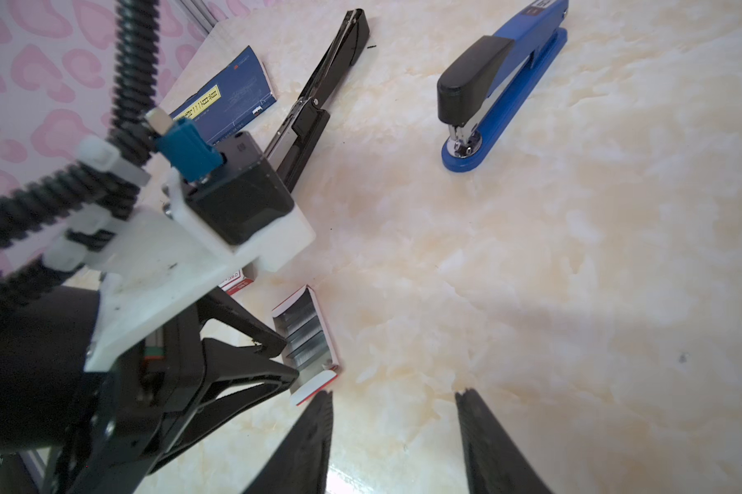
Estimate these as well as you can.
To put the stapler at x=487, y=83 at the image centre by sliding the object itself, should it move left or right?
[1] left [2] right

1

After a vertical cut through the gripper's center, which piece, right or left, should I keep to get rid of the stapler?
[1] right [2] left

2

